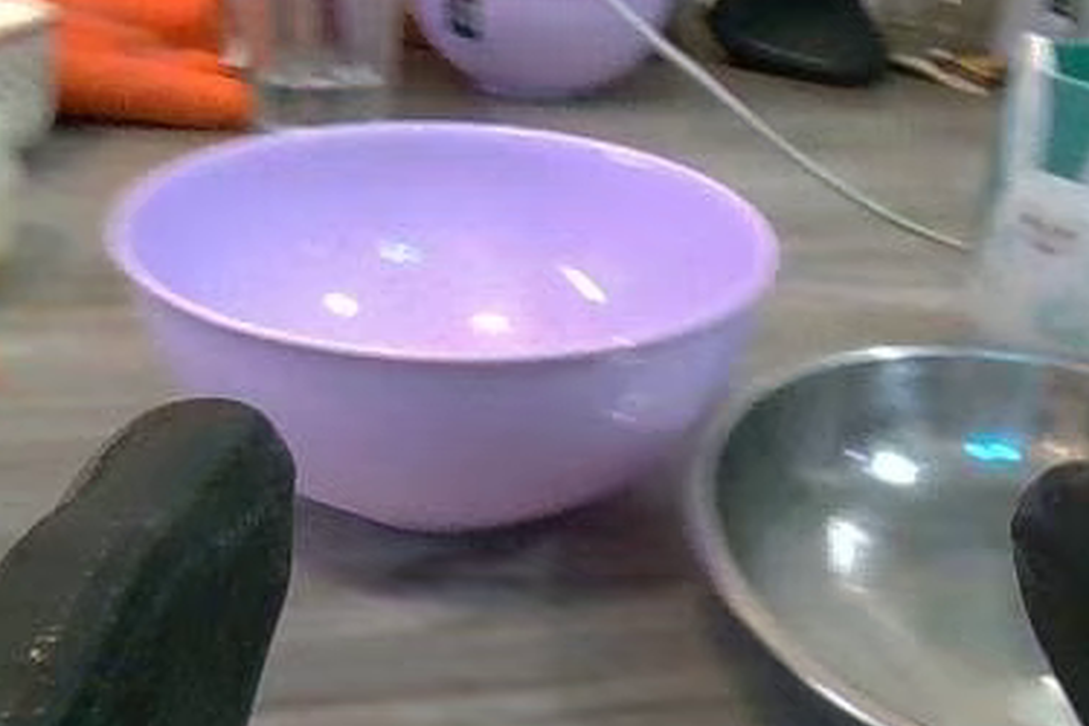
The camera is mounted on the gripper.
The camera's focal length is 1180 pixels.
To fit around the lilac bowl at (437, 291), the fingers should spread 0.118 m.
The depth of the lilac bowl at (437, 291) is 0.311 m.
